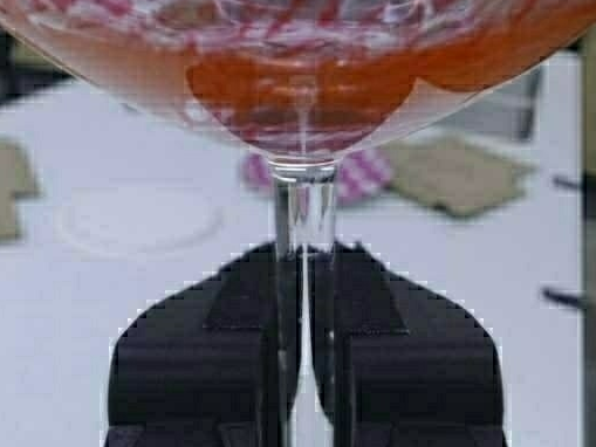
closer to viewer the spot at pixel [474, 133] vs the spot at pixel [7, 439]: the spot at pixel [7, 439]
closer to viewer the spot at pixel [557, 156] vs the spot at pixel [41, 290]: the spot at pixel [41, 290]
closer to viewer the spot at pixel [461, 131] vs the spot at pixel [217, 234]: the spot at pixel [217, 234]
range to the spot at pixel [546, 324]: 31.2 inches
